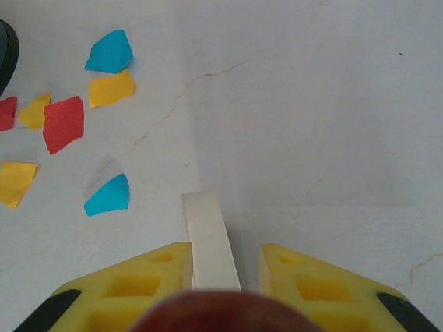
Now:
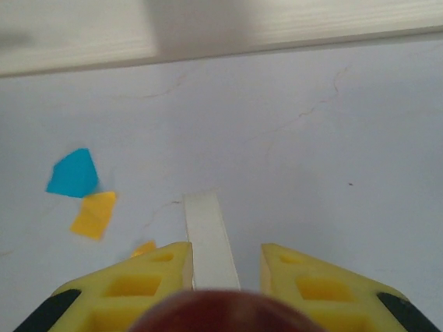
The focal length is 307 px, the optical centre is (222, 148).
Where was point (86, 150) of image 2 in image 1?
[122, 31]
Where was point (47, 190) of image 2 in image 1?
[85, 68]
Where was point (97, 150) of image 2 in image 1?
[133, 31]
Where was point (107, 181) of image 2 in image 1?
[142, 58]
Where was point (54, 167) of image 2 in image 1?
[92, 47]
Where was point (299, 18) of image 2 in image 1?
out of view
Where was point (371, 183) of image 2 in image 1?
[425, 54]
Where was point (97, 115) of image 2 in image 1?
[133, 0]
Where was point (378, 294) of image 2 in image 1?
on the gripper
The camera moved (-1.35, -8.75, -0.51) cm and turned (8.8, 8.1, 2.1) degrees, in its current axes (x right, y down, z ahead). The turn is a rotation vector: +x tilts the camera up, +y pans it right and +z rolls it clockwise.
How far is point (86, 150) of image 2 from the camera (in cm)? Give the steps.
Same point in image 1: (122, 31)
Lens distortion: small
With the camera's turn undone = (122, 31) rotated by (-8.8, -8.1, -2.1) degrees = (74, 82)
Disparity in y = 82 - 150 = -68 px
Pixels from centre = 82 - 148 = -66 px
Depth = (focal length × move down - pixels from centre × move ahead) / disparity = (307 × (-8.75) - (-66) × (-0.51)) / (-68) = (-2686.25 - 33.66) / (-68) = -2719.91 / (-68) = 40.0 cm
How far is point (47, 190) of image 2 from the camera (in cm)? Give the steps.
Same point in image 1: (85, 68)
Lens distortion: small
With the camera's turn undone = (85, 68) rotated by (-8.8, -8.1, -2.1) degrees = (32, 119)
Disparity in y = 119 - 190 = -71 px
Pixels from centre = 119 - 148 = -29 px
Depth = (focal length × move down - pixels from centre × move ahead) / disparity = (307 × (-8.75) - (-29) × (-0.51)) / (-71) = (-2686.25 - 14.79) / (-71) = -2701.04 / (-71) = 38.0 cm
